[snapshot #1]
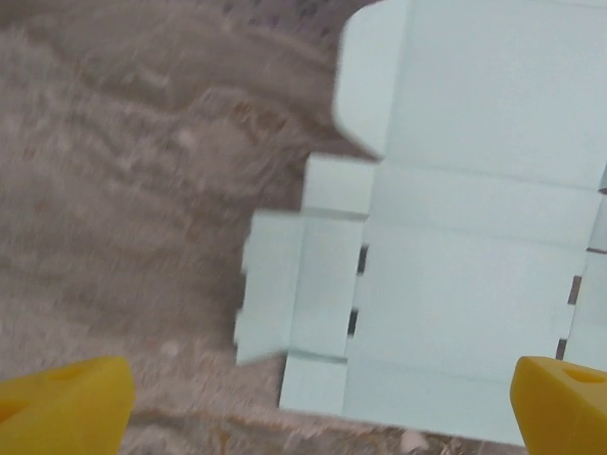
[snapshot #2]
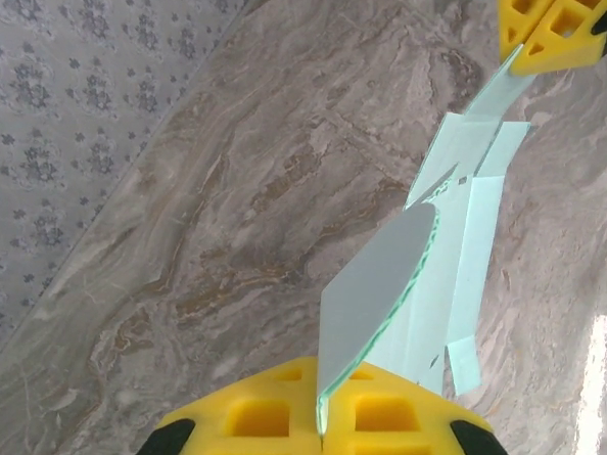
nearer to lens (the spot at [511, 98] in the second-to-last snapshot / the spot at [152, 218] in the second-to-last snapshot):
the spot at [511, 98] in the second-to-last snapshot
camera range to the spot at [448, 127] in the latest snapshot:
7.8 in
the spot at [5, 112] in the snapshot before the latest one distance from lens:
11.6 in
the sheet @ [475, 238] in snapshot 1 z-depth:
10.0 in
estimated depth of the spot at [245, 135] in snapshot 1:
14.2 in
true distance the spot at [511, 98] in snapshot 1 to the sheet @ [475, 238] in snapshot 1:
3.5 in
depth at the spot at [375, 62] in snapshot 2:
23.9 in
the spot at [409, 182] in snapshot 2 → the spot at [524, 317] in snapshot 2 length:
8.0 in
